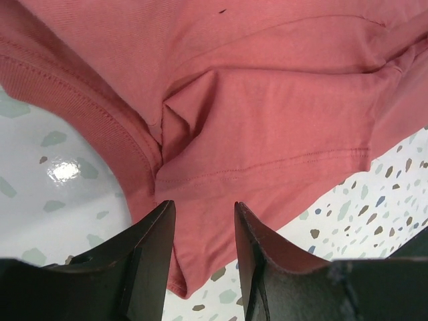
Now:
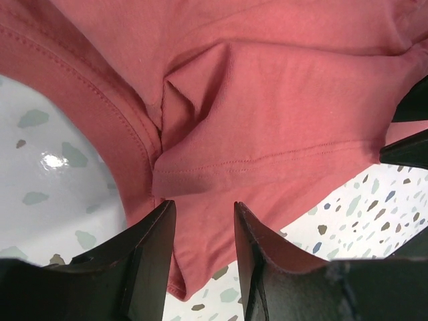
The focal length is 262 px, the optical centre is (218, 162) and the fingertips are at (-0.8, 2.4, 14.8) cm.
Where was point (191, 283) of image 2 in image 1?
[191, 282]
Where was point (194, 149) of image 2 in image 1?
[190, 161]
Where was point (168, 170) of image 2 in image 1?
[168, 180]
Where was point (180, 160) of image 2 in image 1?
[179, 170]
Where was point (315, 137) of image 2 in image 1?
[300, 147]
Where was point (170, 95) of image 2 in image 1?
[169, 116]
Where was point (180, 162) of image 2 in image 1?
[179, 172]
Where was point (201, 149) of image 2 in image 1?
[196, 161]
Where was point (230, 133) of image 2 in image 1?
[221, 146]
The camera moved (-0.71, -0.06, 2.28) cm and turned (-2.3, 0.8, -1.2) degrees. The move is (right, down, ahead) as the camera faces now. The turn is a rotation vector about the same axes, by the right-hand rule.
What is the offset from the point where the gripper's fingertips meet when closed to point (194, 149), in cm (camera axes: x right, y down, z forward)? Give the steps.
Same point in image 1: (190, 161)
Lens distortion: small
Corrected for the turn = (190, 161) rotated by (2.3, -0.8, 1.2) degrees = (186, 150)
Parallax in x = 186 − 194 = -8 px, too small to triangulate
Depth ≈ 14.7 cm
Right of the camera = (x − centre x) × depth / focal length = (194 − 218) × 14.7 / 262 = -1.3 cm
Down from the camera = (y − centre y) × depth / focal length = (149 − 162) × 14.7 / 262 = -0.7 cm
Offset = (right, down, depth) − fingertips = (-1.3, -0.7, 14.7) − (-0.8, 2.4, 14.8) = (-0.5, -3.1, -0.1) cm
Between the fingers? no
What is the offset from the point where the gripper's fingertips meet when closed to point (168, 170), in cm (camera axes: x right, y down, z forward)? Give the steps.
Same point in image 1: (168, 180)
Lens distortion: small
Corrected for the turn = (168, 180) rotated by (2.3, -0.8, 1.2) degrees = (164, 168)
Parallax in x = 164 − 168 = -4 px, too small to triangulate
Depth ≈ 14.8 cm
Right of the camera = (x − centre x) × depth / focal length = (168 − 218) × 14.8 / 262 = -2.8 cm
Down from the camera = (y − centre y) × depth / focal length = (170 − 162) × 14.8 / 262 = 0.5 cm
Offset = (right, down, depth) − fingertips = (-2.8, 0.5, 14.8) − (-0.8, 2.4, 14.8) = (-2.0, -1.9, 0.0) cm
Between the fingers? maybe
